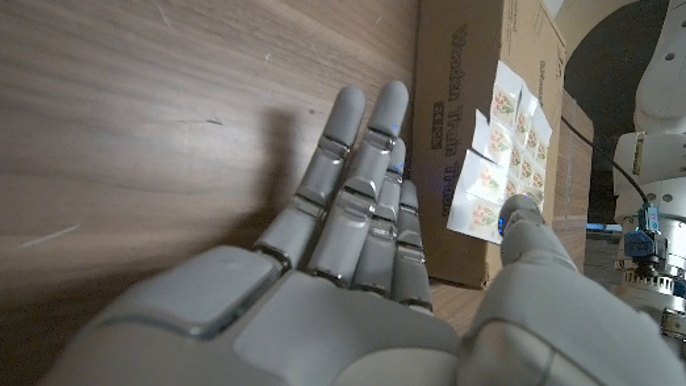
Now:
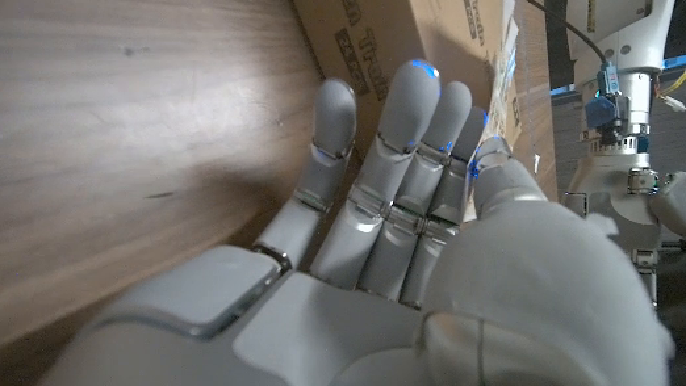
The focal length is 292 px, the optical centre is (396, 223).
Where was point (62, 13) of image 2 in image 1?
[291, 82]
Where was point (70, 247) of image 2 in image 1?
[238, 215]
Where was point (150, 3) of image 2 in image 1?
[333, 86]
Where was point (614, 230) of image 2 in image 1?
hidden
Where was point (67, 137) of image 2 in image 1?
[265, 148]
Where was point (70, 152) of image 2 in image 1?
[262, 158]
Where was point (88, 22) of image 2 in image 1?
[300, 89]
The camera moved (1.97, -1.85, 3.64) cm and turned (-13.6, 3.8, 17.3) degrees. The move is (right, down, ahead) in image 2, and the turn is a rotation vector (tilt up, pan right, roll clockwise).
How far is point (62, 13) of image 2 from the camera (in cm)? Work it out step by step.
Match in image 1: (291, 82)
Lens distortion: small, but non-square pixels can throw off triangulation
Depth ≈ 9.3 cm
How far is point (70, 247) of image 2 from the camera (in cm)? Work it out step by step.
Match in image 1: (238, 215)
Lens distortion: small
Without the rotation = (238, 215) rotated by (13.6, -3.8, -17.3) degrees = (204, 197)
Shift in x = 204 - 70 = 134 px
Pixels from centre = 204 - 396 = -192 px
Depth = (focal length · move right - pixels from centre · move ahead) / shift = (292 · 1.97 - (-192) · 3.64) / 134 = (575.24 - (-698.88)) / 134 = 1274.12 / 134 = 9.5 cm
